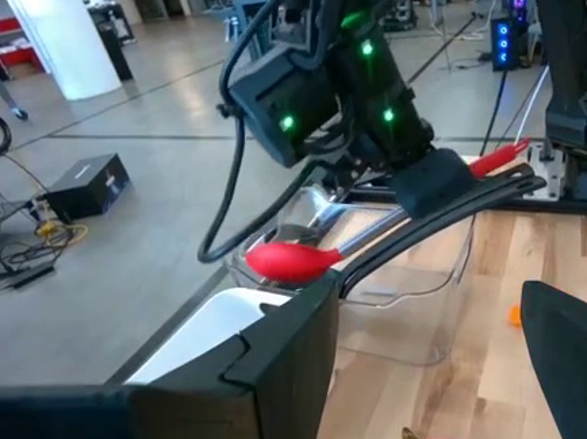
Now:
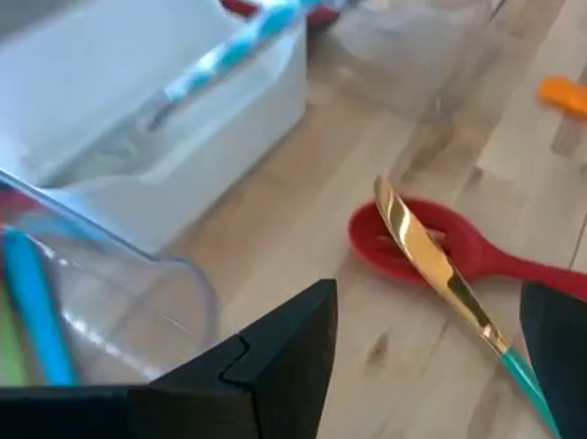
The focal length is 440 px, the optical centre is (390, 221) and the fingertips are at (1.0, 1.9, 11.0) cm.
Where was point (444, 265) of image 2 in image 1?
out of view
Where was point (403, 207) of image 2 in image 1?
out of view
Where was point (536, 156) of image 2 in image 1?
[522, 376]
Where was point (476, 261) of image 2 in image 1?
out of view
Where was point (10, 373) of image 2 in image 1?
out of view
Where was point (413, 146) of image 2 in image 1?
[424, 391]
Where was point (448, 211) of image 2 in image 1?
out of view
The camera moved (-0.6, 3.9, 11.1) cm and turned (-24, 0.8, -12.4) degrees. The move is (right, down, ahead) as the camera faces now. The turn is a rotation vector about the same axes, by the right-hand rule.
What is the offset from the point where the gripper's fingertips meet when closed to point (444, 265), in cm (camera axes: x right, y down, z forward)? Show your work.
Match in image 1: out of view, so can't triangulate
Depth by eye ≈ 25.8 cm
Right of the camera = (x - centre x) · depth / focal length = (444 - 390) · 25.8 / 440 = 3.2 cm
Down from the camera = (y - centre y) · depth / focal length = (265 - 221) · 25.8 / 440 = 2.6 cm
From the fingertips = (right, down, depth) - fingertips = (3.2, 2.6, 25.8) - (1.0, 1.9, 11.0) = (2.2, 0.7, 14.8) cm
If I closed now, would that point be between the fingertips? no
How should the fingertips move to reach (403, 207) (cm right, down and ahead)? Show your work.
Match in image 1: out of view, so can't triangulate
Depth by eye ≈ 27.3 cm
Right of the camera = (x - centre x) · depth / focal length = (403 - 390) · 27.3 / 440 = 0.8 cm
Down from the camera = (y - centre y) · depth / focal length = (207 - 221) · 27.3 / 440 = -0.9 cm
From the fingertips = (right, down, depth) - fingertips = (0.8, -0.9, 27.3) - (1.0, 1.9, 11.0) = (-0.2, -2.8, 16.3) cm
If I closed now, would that point be between the fingertips? no
